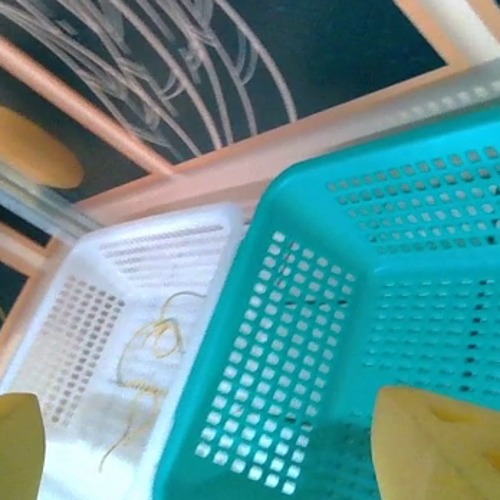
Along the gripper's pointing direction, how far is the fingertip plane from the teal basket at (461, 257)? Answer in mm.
263
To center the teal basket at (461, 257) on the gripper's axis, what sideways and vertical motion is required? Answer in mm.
right by 181 / down by 129
